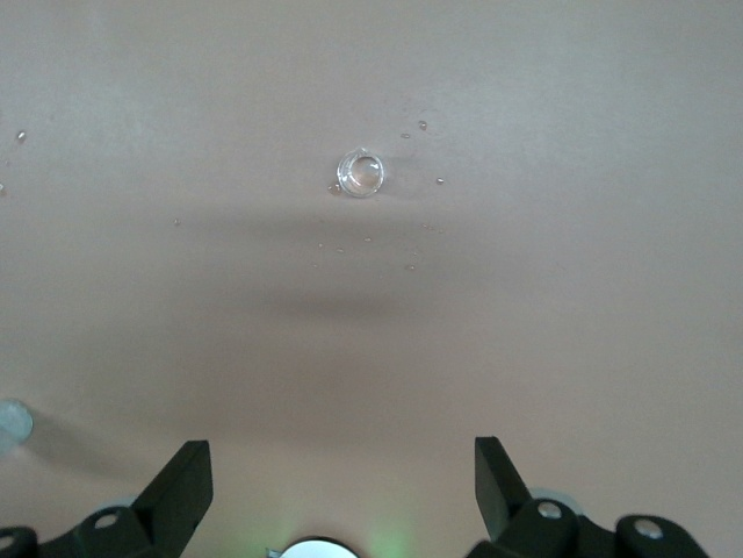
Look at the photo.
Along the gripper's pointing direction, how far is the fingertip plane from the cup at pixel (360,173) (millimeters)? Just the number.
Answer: 404
